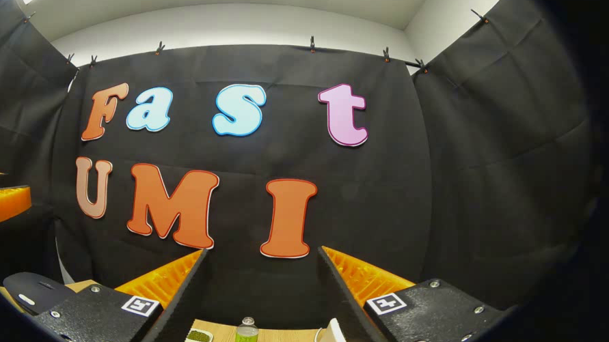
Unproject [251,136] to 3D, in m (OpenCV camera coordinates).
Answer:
(-0.182, -0.133, 0.730)

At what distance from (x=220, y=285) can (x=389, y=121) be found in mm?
947

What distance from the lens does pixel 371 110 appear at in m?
0.851

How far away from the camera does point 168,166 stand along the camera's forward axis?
0.649m

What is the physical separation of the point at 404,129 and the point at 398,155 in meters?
0.142

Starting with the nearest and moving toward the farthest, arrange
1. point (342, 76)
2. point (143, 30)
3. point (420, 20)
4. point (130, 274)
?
1. point (130, 274)
2. point (342, 76)
3. point (143, 30)
4. point (420, 20)

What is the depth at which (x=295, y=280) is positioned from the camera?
657 mm

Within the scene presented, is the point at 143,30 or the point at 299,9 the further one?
the point at 299,9

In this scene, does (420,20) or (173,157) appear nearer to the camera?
(173,157)

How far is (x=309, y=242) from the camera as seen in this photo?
2.252 ft

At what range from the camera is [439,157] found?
0.845 m

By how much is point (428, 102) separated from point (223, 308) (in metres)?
1.382

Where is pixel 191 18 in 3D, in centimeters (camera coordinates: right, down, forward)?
(-130.4, -216.1, 179.5)

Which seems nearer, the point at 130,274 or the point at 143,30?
the point at 130,274

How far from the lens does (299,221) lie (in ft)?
2.281

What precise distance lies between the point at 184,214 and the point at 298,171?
0.420 meters

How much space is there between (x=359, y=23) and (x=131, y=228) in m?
3.696

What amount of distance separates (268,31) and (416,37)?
2.332 m

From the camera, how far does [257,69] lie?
2.626 ft

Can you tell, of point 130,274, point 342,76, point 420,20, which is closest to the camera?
point 130,274

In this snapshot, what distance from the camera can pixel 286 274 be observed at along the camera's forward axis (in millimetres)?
657

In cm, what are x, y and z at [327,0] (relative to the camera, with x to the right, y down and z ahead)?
(50.1, -268.5, 218.5)

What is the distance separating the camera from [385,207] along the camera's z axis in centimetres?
74.3
